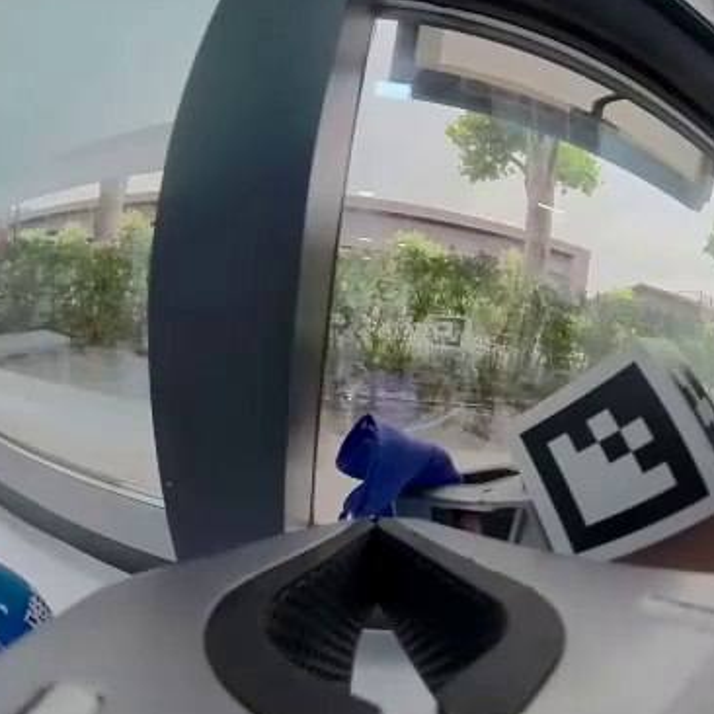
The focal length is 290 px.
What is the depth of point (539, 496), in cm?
10.0
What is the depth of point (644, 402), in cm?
8.2
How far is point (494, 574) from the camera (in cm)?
6.4
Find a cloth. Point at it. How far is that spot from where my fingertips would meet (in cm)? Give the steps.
Where the fingertips would meet: at (398, 514), depth ≈ 11.0 cm
Cloth: at (387, 463), depth ≈ 17.0 cm
Forward = object depth - fingertip depth = 17.0 - 11.0 = 6.0 cm
Right of the fingertips ≈ -0.2 cm
Down from the fingertips ≈ -0.3 cm
Distance = √(forward² + right² + down²) = √(6.0² + (-0.2)² + (-0.3)²) = 6.0 cm
